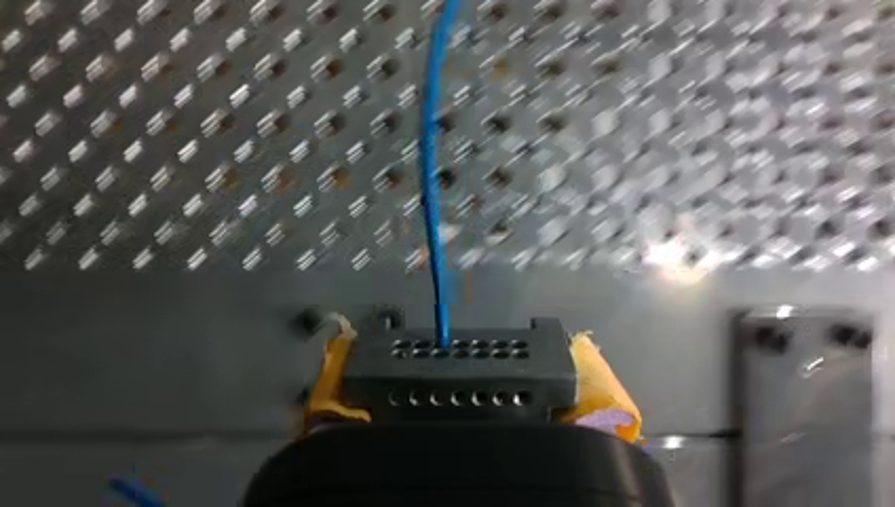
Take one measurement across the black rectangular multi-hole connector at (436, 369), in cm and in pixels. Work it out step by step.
Real span ≈ 4.0 cm
Opposite edges: (347, 369), (573, 369)
Span in the image = 573 − 347 = 226 px
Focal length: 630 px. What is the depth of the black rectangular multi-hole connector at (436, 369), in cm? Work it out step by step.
Depth = focal length × real span / span in the image = 630 × 4.0 / 226 = 11.2 cm
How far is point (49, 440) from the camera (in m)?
0.239
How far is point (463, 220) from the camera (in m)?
0.232
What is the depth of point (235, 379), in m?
0.237
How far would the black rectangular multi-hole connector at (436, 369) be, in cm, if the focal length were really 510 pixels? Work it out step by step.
Depth = focal length × real span / span in the image = 510 × 4.0 / 226 = 9.0 cm
